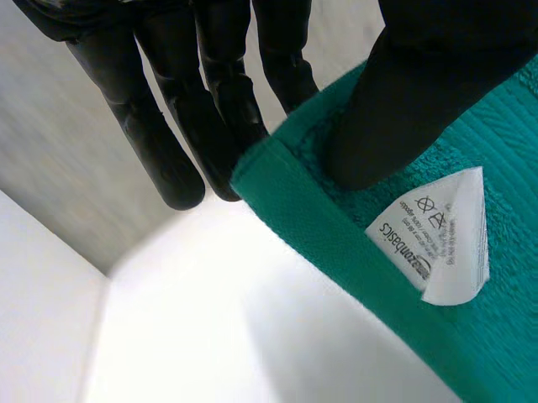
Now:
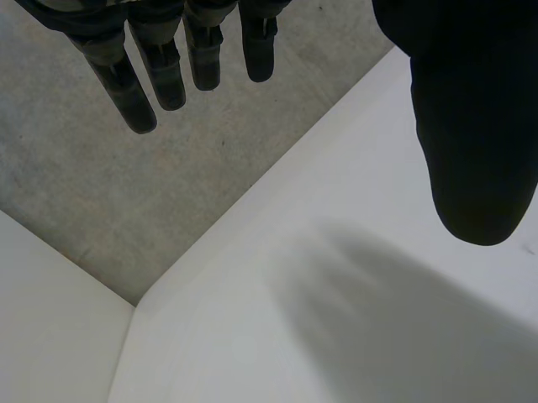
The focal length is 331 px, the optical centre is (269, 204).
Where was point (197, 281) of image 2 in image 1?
[175, 262]
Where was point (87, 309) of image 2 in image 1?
[67, 278]
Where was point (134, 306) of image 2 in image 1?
[107, 277]
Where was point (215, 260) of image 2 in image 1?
[193, 245]
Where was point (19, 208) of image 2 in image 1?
[2, 176]
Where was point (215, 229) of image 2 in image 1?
[192, 215]
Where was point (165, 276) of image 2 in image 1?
[139, 252]
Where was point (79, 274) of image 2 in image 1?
[58, 244]
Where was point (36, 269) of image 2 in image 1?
[21, 238]
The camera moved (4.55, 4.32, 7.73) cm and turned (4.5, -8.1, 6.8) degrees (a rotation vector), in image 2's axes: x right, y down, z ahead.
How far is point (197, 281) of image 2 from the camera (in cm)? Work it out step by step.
In image 1: (175, 262)
Lens distortion: small
Corrected for the turn = (175, 262) rotated by (-4.5, 8.1, -6.8) degrees = (232, 295)
Disparity in x = 232 - 197 = 35 px
Pixels from centre = 232 - 269 = -37 px
Depth = (focal length * move right - pixels from centre * move ahead) / disparity = (331 * 4.55 - (-37) * 7.73) / 35 = (1506.05 - (-286.01)) / 35 = 1792.06 / 35 = 51.2 cm
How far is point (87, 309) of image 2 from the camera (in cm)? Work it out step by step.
In image 1: (67, 278)
Lens distortion: small
Corrected for the turn = (67, 278) rotated by (-4.5, 8.1, -6.8) degrees = (134, 319)
Disparity in x = 134 - 87 = 47 px
Pixels from centre = 134 - 269 = -135 px
Depth = (focal length * move right - pixels from centre * move ahead) / disparity = (331 * 4.55 - (-135) * 7.73) / 47 = (1506.05 - (-1043.55)) / 47 = 2549.6 / 47 = 54.2 cm
